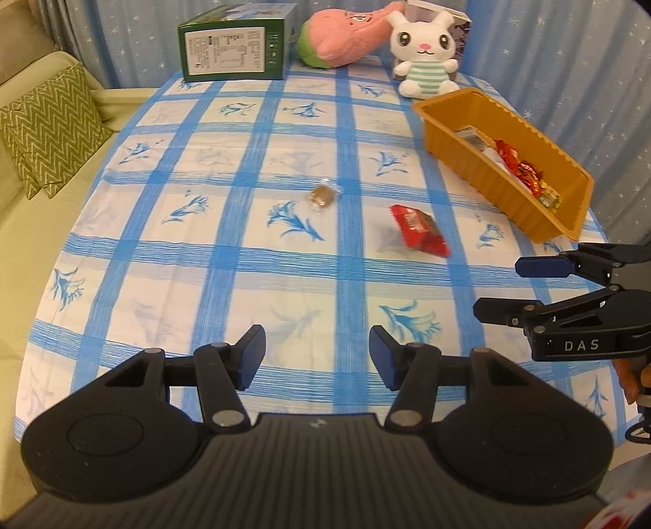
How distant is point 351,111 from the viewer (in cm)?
44.6

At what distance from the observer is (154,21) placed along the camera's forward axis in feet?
2.363

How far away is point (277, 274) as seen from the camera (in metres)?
0.277

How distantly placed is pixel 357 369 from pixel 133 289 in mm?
218

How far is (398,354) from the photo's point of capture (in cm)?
10.0

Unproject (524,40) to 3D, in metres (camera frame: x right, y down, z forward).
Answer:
(0.558, -0.584, 0.511)

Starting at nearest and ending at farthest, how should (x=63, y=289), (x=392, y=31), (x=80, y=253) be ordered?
(x=63, y=289), (x=80, y=253), (x=392, y=31)

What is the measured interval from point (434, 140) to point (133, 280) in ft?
1.315

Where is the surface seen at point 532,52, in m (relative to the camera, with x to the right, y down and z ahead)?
(0.581, -0.553, 0.518)

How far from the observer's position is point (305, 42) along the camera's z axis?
49.8 cm

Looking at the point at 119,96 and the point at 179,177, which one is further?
the point at 119,96

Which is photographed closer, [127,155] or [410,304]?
[410,304]

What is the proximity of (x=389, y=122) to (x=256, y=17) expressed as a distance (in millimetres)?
307

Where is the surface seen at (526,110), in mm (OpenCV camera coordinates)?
(629, -441, 674)

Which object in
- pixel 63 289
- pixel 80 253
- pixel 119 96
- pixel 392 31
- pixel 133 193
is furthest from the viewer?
pixel 119 96

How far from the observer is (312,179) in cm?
35.1

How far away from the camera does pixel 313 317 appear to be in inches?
10.08

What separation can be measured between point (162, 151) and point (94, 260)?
0.184 meters

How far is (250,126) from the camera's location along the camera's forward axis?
1.322 ft

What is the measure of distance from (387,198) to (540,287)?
0.219m

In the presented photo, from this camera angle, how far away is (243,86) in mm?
479

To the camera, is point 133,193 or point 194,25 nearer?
point 133,193

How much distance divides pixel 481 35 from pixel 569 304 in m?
0.832
